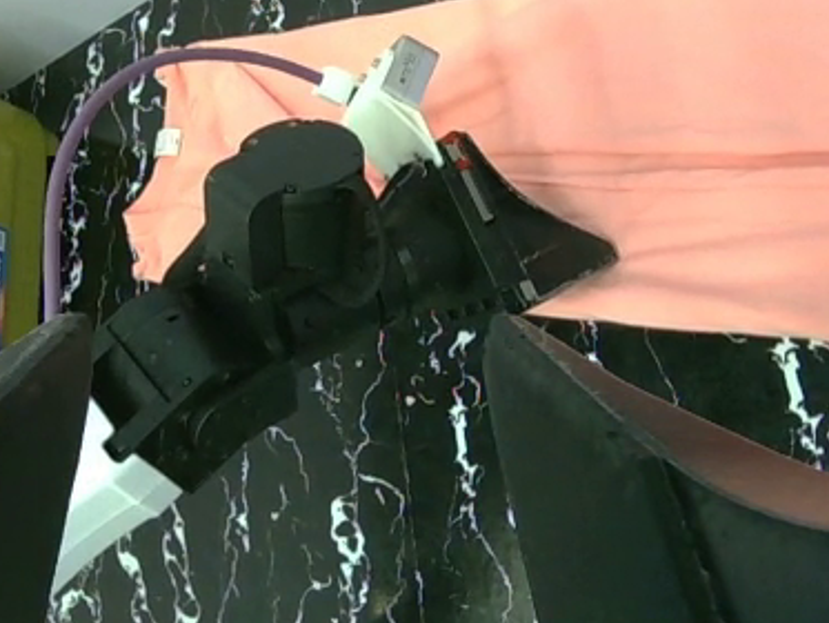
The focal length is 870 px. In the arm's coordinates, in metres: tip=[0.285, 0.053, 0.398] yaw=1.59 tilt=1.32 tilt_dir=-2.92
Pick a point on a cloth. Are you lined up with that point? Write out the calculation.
Cloth: at (767, 119)
Where the gripper would land if lowered straight down: (788, 477)
Error right in the image ~ 0.029 m, after correcting for the viewing angle (in raw pixels, the point is left of the landing spot)
Error up in the image ~ 0.184 m
Image right, in the arm's axes = (cos(yaw), sin(yaw)) = (cos(1.59), sin(1.59)) = (-0.019, 1.000)
Image up, in the arm's axes = (-sin(yaw), cos(yaw)) = (-1.000, -0.019)
Move = error right * image right + error up * image up = 0.029 * (-0.019, 1.000) + 0.184 * (-1.000, -0.019) = (-0.185, 0.026) m
Target = tip + move = (0.285, 0.053) + (-0.185, 0.026) = (0.100, 0.079) m
Length of the move = sqrt((-0.185)**2 + 0.026**2) = 0.187 m
Lined up (within 0.02 m)? 0.187 >= 0.02, so no
